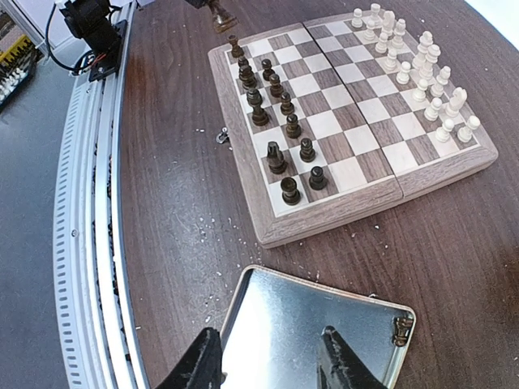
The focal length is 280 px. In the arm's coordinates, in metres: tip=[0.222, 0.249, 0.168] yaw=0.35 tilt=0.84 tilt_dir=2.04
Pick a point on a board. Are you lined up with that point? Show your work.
Board: pixel (381, 156)
Spot straight below the gripper: (291, 320)
Gap right in the picture ~ 0.097 m
Gap up in the picture ~ 0.148 m
Picture right, in the arm's axes = (cos(yaw), sin(yaw)) = (cos(0.35), sin(0.35)) = (0.939, 0.343)
Picture up, in the arm's axes = (-sin(yaw), cos(yaw)) = (-0.343, 0.939)
Move = gap right * picture right + gap up * picture up = 0.097 * (0.939, 0.343) + 0.148 * (-0.343, 0.939) = (0.040, 0.172) m
Goal = tip + move = (0.222, 0.249) + (0.040, 0.172) = (0.262, 0.421) m
Distance to move = sqrt(0.040**2 + 0.172**2) = 0.177 m
Lined up (within 0.02 m)? 0.177 >= 0.02, so no
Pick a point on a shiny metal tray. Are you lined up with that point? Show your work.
Shiny metal tray: pixel (280, 312)
Spot straight below the gripper: (291, 320)
Gap right in the picture ~ -0.010 m
Gap up in the picture ~ 0.009 m
Picture right, in the arm's axes = (cos(yaw), sin(yaw)) = (cos(0.35), sin(0.35)) = (0.939, 0.343)
Picture up, in the arm's axes = (-sin(yaw), cos(yaw)) = (-0.343, 0.939)
Move = gap right * picture right + gap up * picture up = -0.010 * (0.939, 0.343) + 0.009 * (-0.343, 0.939) = (-0.012, 0.005) m
Goal = tip + move = (0.222, 0.249) + (-0.012, 0.005) = (0.210, 0.254) m
Distance to move = sqrt((-0.012)**2 + 0.005**2) = 0.013 m
Lined up (within 0.02 m)? 0.013 < 0.02, so yes
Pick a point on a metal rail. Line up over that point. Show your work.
Metal rail: pixel (98, 335)
Spot straight below the gripper: (291, 320)
Gap right in the picture ~ -0.224 m
Gap up in the picture ~ -0.036 m
Picture right, in the arm's axes = (cos(yaw), sin(yaw)) = (cos(0.35), sin(0.35)) = (0.939, 0.343)
Picture up, in the arm's axes = (-sin(yaw), cos(yaw)) = (-0.343, 0.939)
Move = gap right * picture right + gap up * picture up = -0.224 * (0.939, 0.343) + (-0.036) * (-0.343, 0.939) = (-0.198, -0.111) m
Goal = tip + move = (0.222, 0.249) + (-0.198, -0.111) = (0.024, 0.138) m
Distance to move = sqrt((-0.198)**2 + (-0.111)**2) = 0.227 m
Lined up to begin with (within 0.02 m)? 0.227 >= 0.02, so no
